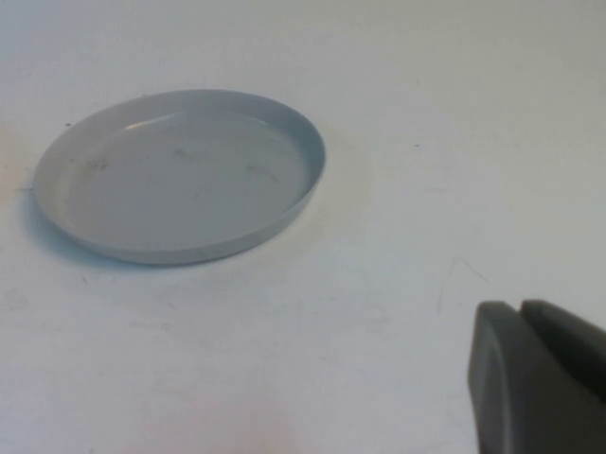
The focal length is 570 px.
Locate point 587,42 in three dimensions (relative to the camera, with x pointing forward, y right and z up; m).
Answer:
(0.561, 0.277, 0.191)

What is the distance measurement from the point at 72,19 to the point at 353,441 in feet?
1.782

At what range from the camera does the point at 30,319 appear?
30.6cm

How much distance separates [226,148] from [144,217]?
90 mm

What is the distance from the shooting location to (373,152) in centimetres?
42.1

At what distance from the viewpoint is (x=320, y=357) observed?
0.286 meters

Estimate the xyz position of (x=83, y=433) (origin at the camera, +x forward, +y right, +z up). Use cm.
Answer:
(25.7, -9.7, -8.6)

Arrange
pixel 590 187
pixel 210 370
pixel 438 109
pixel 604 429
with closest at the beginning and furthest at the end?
pixel 604 429 < pixel 210 370 < pixel 590 187 < pixel 438 109

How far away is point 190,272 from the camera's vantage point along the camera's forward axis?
1.085ft

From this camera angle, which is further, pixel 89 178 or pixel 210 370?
pixel 89 178

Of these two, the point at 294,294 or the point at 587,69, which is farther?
the point at 587,69

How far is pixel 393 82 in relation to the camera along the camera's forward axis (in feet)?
1.648

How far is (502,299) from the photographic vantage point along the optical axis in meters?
0.314

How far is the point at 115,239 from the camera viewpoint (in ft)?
1.143

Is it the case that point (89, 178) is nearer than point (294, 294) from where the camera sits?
No

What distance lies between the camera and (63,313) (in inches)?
12.16

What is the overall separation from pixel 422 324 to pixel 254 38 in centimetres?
38.2

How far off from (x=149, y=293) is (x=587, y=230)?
10.41 inches

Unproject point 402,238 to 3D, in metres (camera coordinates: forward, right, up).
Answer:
(0.351, 0.062, 0.000)

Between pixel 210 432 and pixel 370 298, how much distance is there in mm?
111

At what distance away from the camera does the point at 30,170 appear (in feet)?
1.338

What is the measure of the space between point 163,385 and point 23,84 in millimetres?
350

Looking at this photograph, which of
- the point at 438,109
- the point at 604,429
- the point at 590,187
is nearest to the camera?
the point at 604,429
